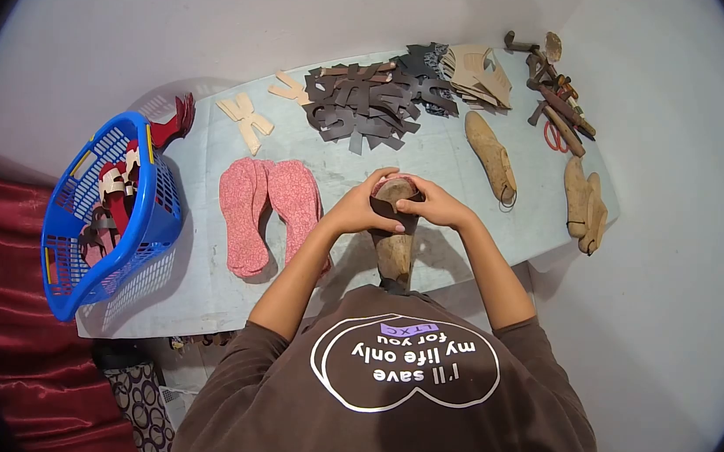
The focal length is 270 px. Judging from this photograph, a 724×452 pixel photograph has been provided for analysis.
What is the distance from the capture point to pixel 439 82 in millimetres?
631

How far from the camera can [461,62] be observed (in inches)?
24.50

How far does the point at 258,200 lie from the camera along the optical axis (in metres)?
0.555

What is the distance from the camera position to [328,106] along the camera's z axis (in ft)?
2.115

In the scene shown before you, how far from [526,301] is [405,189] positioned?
0.251m

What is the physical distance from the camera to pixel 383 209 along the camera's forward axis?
423 mm

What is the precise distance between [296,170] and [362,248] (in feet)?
0.725

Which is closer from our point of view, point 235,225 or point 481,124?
point 235,225

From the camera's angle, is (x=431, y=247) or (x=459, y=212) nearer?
(x=459, y=212)

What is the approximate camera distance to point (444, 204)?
0.385 metres

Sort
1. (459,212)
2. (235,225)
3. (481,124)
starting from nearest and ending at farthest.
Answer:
(459,212)
(235,225)
(481,124)

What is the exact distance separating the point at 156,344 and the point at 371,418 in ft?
5.242

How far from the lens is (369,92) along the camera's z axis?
0.630 metres

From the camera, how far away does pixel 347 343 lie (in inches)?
8.36

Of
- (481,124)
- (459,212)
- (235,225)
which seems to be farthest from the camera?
(481,124)

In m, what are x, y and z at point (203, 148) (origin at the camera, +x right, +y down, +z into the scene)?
(-0.445, -0.214, 0.638)

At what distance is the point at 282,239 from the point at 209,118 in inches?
17.47

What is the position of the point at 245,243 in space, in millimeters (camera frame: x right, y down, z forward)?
(-242, 36, 524)

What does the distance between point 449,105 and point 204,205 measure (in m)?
0.690

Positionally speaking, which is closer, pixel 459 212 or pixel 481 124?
pixel 459 212

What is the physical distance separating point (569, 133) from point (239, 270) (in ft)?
3.162

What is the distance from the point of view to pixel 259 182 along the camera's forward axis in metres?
0.561

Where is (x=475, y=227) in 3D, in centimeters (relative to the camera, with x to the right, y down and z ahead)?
(16.6, 0.2, 37.0)
